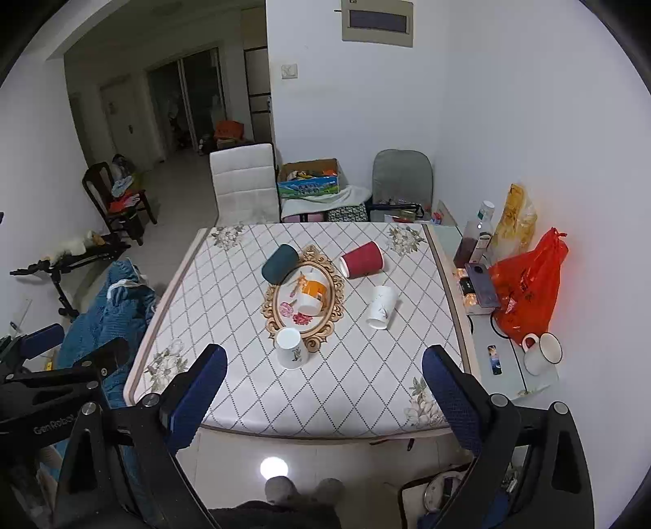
### Is the surface at (536, 230) in front of the surface at (161, 228), as seen from the camera? Format: JSON
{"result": true}

### How far is the surface at (430, 448) from the surface at (178, 235)? Measure in mm. Format: JSON
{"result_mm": 2612}

### how far between the surface at (213, 374) and the surface at (373, 309)
Measure in mm. Format: JSON
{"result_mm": 517}

